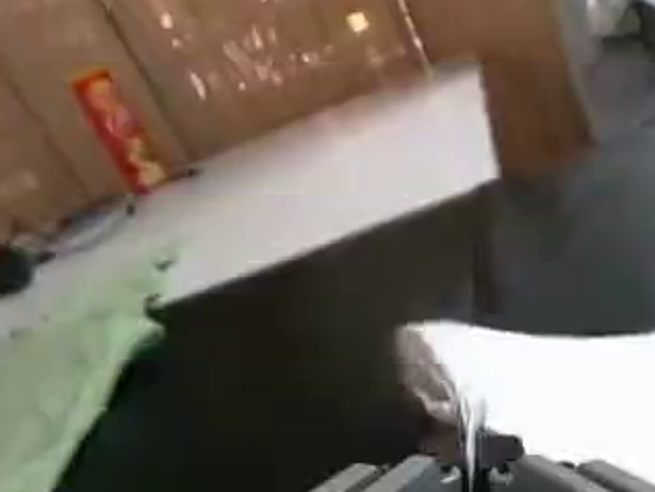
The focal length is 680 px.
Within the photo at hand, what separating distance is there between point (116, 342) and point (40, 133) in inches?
36.52

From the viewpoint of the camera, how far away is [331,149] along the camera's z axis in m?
0.989

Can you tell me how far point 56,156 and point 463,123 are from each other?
3.117 ft

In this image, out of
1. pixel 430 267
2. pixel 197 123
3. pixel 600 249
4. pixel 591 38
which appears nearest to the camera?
pixel 600 249

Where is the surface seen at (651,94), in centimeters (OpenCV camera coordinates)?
(145.1, -68.6, 290.4)

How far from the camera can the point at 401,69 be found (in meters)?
1.199

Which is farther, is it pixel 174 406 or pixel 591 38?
pixel 591 38

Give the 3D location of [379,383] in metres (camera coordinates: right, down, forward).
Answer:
(0.032, 0.084, 0.415)

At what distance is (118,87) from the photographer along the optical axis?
54.65 inches

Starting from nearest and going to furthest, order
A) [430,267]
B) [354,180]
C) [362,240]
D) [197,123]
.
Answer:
1. [430,267]
2. [362,240]
3. [354,180]
4. [197,123]

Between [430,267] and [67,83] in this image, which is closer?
[430,267]

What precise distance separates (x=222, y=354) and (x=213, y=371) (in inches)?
0.86

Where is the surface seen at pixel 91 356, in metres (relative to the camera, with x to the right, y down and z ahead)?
(-0.210, 0.102, 0.656)

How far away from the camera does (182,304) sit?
2.289ft

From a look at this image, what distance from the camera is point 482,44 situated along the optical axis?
3.545 ft

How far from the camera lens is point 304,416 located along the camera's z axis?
1.391ft

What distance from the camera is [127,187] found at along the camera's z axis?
1.428m

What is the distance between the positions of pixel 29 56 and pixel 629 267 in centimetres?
129.4

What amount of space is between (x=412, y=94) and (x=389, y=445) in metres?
0.777

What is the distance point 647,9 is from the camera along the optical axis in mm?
3370

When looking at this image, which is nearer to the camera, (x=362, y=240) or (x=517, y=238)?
(x=517, y=238)

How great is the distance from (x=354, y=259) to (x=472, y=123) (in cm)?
29.2

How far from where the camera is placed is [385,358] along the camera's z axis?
0.434m
